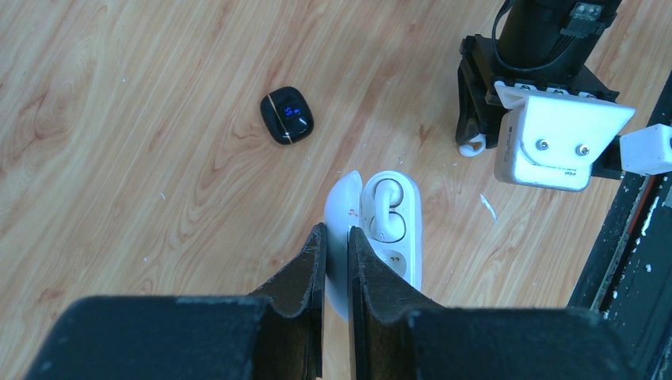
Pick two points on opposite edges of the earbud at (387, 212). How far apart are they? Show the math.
Real size ≈ 2.7 cm
Edges: (387, 179), (387, 241)
Size in the image = 241 − 179 = 62 px
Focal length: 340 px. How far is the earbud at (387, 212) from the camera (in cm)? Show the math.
Distance = focal length × real size / size in the image = 340 × 2.7 / 62 = 14.8 cm
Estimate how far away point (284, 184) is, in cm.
34.2
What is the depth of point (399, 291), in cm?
8.1
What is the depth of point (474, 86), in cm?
25.0
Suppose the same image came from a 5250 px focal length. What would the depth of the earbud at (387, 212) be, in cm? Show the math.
Distance = focal length × real size / size in the image = 5250 × 2.7 / 62 = 228.6 cm
